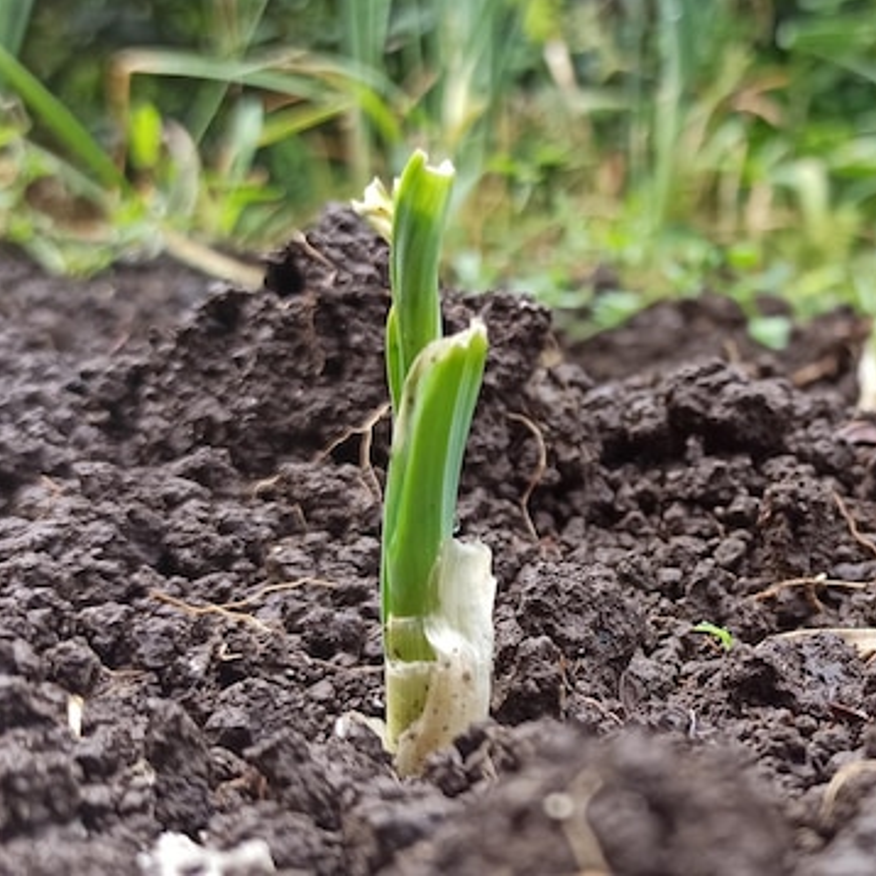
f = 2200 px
[request] Tell me the width of the white stem base at 453,664 in the real world.
[reply] 1.4 cm
[request] What is the direct line distance between the white stem base at 453,664 and the small green sprout in soil at 426,485?
[reply] 2.6 cm
[request] How long does the white stem base at 453,664 measure from end to end?
[reply] 3.2 cm
[request] Looking at this picture, how long is the small green sprout in soil at 426,485?
[reply] 7.8 cm
[request] Give the depth of the white stem base at 453,664 relative to the camera.
[reply] 29.1 cm
